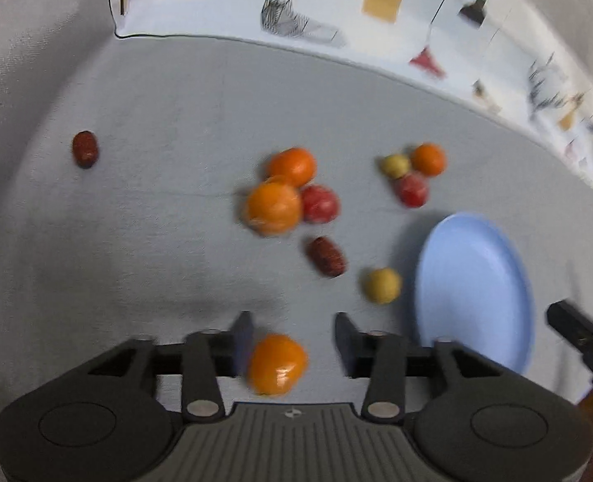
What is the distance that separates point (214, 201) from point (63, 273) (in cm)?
13.7

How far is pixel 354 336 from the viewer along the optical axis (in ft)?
0.34

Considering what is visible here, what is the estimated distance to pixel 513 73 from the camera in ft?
1.52

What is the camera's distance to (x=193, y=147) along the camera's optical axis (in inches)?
10.24

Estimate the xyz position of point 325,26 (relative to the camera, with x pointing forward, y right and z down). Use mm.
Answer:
(388, 45, -329)

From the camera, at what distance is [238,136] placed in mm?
282

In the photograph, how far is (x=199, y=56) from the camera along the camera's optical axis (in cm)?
31.5

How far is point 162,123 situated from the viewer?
0.851 ft

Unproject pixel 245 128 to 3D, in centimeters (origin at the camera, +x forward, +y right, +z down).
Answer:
(28.9, -5.0, -11.1)

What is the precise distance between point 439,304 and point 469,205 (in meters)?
0.17

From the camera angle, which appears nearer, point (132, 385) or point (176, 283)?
point (132, 385)

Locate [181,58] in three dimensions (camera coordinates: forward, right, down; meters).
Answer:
(0.305, -0.138, -0.221)

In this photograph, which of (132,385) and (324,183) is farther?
(324,183)

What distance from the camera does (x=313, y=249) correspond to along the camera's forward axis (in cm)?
24.6

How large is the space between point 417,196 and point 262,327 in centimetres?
19.9

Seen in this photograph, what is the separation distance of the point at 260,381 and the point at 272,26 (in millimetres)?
442

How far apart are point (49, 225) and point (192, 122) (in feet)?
0.53

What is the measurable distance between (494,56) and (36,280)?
2.498 feet

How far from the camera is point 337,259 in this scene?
23.8cm

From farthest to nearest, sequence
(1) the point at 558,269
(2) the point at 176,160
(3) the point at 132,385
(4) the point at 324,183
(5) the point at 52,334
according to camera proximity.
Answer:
(1) the point at 558,269 > (4) the point at 324,183 > (2) the point at 176,160 > (5) the point at 52,334 > (3) the point at 132,385

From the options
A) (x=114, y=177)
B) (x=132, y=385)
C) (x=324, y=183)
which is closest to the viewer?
(x=132, y=385)

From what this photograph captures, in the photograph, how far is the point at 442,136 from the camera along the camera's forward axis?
0.41 meters

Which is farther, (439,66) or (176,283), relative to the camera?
(439,66)
